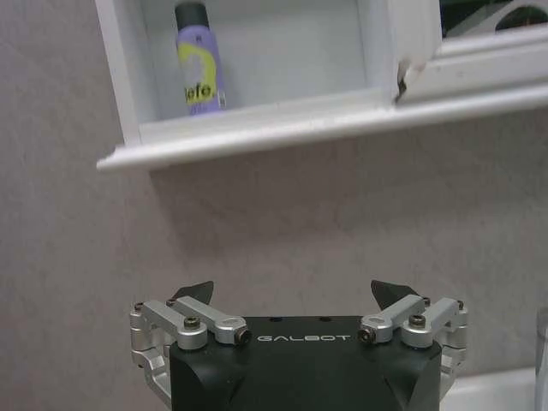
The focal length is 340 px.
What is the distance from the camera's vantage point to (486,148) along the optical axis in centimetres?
44.3

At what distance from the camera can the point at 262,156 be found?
1.453ft

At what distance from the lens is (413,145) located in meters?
0.442

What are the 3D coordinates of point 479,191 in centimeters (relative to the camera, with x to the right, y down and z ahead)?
(27.6, -2.5, 45.1)

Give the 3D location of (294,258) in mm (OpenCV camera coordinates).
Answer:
(26, 66, 462)

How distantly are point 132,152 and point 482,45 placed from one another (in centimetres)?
35.3

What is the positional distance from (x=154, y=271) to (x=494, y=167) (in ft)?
1.583

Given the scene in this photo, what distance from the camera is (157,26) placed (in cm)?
42.0

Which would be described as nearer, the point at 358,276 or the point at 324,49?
the point at 324,49

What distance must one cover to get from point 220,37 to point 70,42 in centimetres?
19.6

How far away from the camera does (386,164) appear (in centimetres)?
44.5

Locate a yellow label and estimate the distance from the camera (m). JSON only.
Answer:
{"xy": [199, 59], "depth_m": 0.356}

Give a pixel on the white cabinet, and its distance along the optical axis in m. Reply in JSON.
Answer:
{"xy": [282, 127], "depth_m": 0.334}

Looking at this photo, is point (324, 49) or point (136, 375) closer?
point (324, 49)

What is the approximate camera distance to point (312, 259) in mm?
463

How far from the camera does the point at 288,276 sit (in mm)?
466

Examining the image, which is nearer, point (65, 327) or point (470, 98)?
point (470, 98)

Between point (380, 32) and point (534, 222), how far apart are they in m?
0.338

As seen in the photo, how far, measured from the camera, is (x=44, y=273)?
1.533 ft
